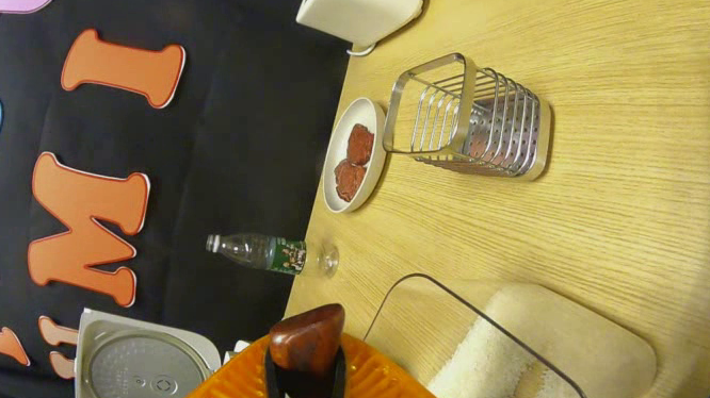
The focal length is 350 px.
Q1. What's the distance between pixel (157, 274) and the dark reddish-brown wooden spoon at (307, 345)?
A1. 71.8 cm.

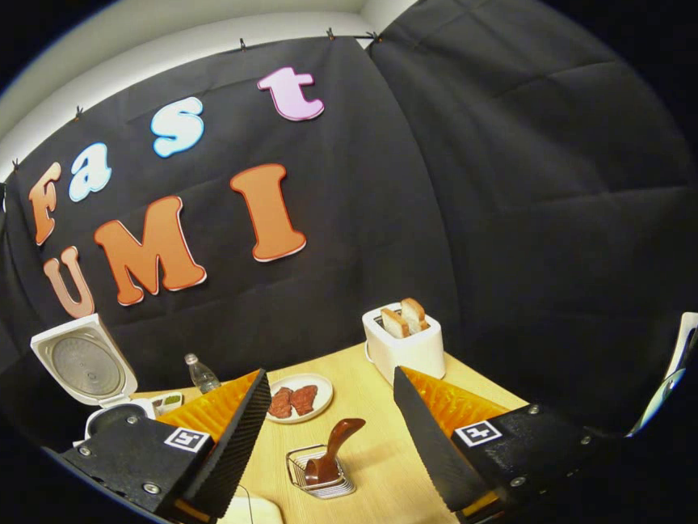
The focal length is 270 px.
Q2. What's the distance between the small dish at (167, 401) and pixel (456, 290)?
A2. 109.0 cm.

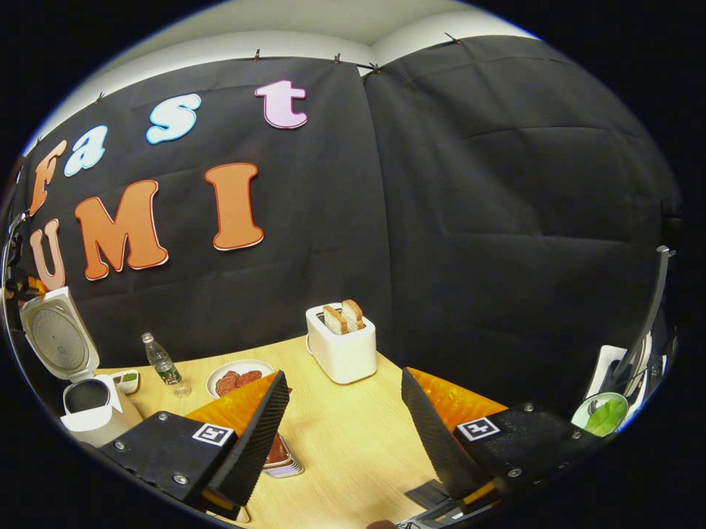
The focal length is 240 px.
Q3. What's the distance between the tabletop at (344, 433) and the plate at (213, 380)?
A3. 39.1 cm.

